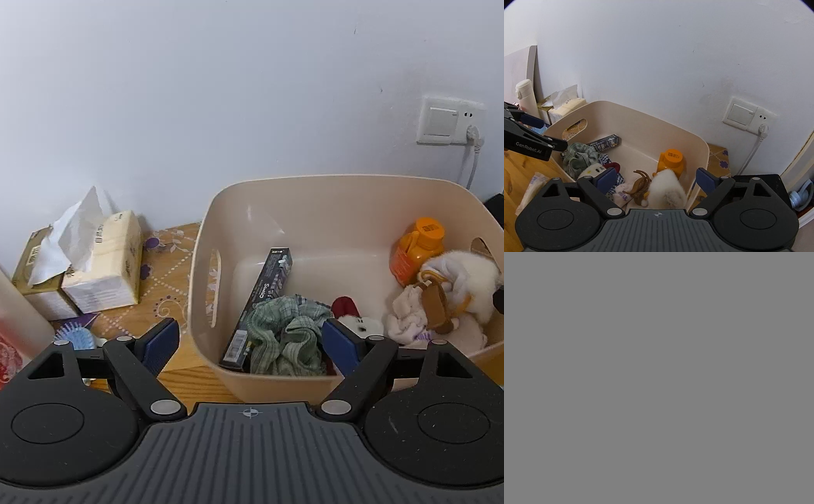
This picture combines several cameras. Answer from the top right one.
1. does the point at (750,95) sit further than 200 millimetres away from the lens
Yep
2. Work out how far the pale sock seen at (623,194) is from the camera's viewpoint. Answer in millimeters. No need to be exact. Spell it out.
Two hundred twenty-five millimetres
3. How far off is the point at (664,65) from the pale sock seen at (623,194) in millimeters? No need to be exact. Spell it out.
Three hundred twenty millimetres
